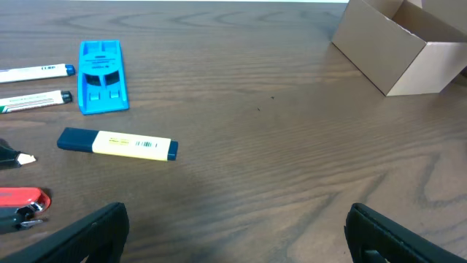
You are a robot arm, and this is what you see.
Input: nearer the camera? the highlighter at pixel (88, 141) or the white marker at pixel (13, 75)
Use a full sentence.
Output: Of the two, the highlighter at pixel (88, 141) and the white marker at pixel (13, 75), the one nearest the camera is the highlighter.
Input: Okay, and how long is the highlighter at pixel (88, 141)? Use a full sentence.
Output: A ruler laid along the highlighter at pixel (88, 141) would read about 0.115 m.
